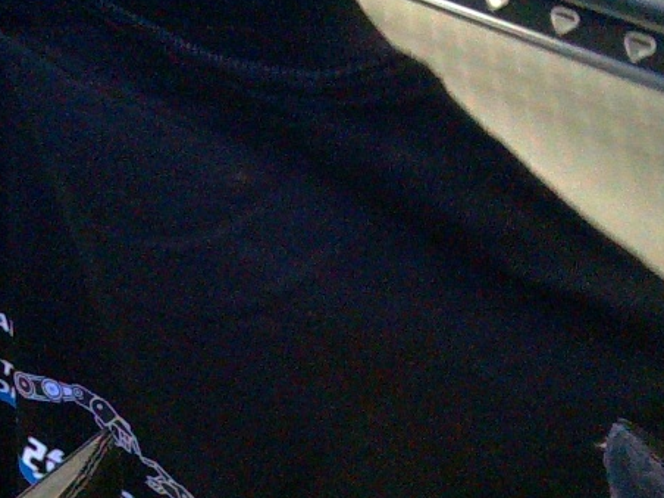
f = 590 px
[request] Going by the picture, should the rail at (564, 15) be shifted right or left to make it more off-centre?
[reply] Right.
[request] If the camera rolled a half turn around its lens axis, which side of the image would the rail at (564, 15) be on, left or right?
[reply] Left.
